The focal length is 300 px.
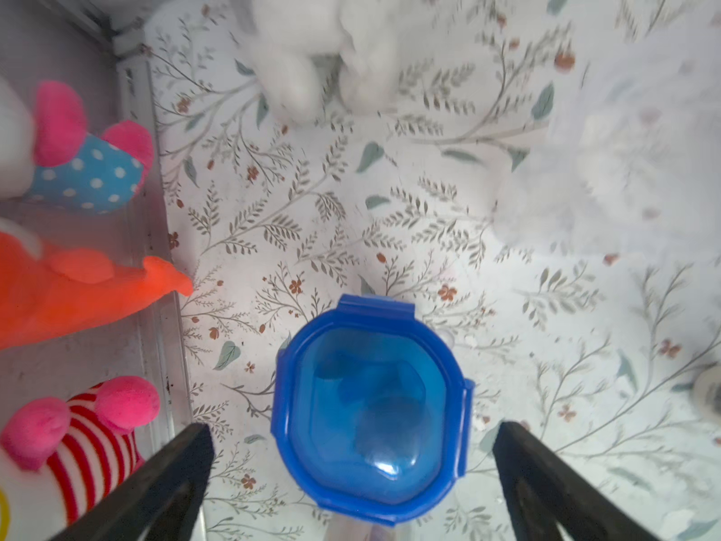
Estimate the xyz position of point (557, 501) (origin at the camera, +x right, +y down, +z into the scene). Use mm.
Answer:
(43, 47, 66)

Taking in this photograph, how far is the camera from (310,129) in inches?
10.92

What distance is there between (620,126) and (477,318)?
0.17 m

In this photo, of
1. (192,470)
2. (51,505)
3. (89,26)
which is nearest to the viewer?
(192,470)

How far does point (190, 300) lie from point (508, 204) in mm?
308

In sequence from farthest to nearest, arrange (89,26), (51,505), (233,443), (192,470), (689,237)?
(89,26)
(233,443)
(689,237)
(51,505)
(192,470)

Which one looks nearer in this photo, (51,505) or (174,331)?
(51,505)

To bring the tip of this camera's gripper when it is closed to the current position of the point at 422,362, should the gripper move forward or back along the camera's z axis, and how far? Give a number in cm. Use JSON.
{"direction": "forward", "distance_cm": 3.1}

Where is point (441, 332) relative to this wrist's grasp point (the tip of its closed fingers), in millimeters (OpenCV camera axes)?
(68, 0, 159)

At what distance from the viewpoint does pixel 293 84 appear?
0.666ft

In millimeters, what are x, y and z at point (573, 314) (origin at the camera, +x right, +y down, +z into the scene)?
(165, 32, 234)

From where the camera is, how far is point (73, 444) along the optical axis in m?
0.20

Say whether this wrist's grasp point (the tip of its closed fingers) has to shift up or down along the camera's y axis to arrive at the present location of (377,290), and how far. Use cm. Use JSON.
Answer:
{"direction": "up", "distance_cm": 3.4}

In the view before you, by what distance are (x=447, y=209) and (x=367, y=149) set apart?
8.7 cm

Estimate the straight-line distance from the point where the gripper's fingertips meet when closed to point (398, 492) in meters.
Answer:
0.05

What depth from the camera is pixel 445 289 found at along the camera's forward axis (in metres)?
0.26

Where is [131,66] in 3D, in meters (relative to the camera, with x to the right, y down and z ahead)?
(-0.245, -0.205, 0.323)

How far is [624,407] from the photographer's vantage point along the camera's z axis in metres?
0.23

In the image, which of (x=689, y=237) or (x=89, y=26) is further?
(x=89, y=26)

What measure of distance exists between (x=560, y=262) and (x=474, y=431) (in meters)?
0.15

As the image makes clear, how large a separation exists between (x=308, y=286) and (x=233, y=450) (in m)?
0.17

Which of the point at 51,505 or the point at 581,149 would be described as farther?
the point at 581,149

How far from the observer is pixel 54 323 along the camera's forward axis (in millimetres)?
209

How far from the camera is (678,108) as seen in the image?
22.0 centimetres

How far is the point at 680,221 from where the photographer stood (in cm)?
21.9

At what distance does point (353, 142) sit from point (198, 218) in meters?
0.17

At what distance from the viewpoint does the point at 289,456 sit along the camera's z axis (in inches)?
4.92
